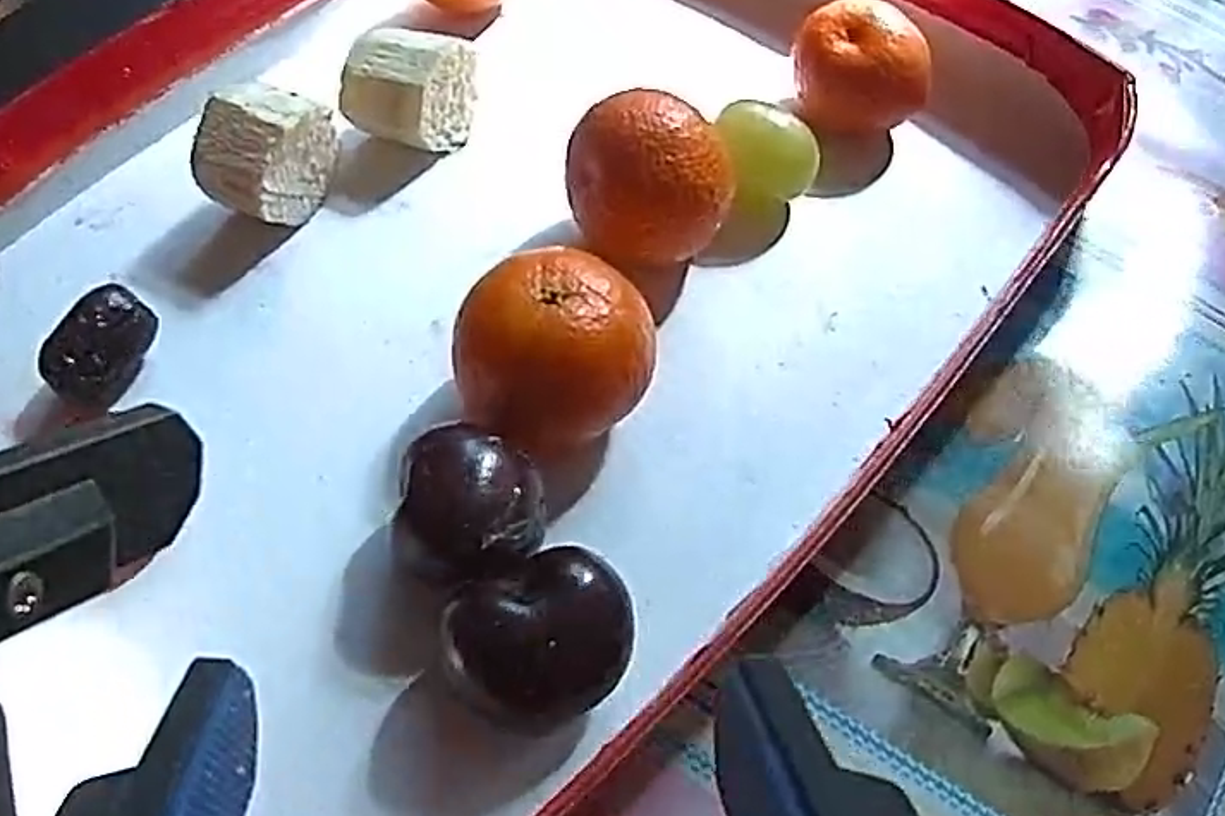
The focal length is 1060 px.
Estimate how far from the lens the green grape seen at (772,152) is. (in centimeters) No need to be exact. It's roughly 22 centimeters from the lens.
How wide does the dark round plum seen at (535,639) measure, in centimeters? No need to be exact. I'd say 3 centimeters.
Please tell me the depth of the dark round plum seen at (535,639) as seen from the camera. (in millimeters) Around 157 millimeters.
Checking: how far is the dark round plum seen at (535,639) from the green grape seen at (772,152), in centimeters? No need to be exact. It's about 13 centimeters.
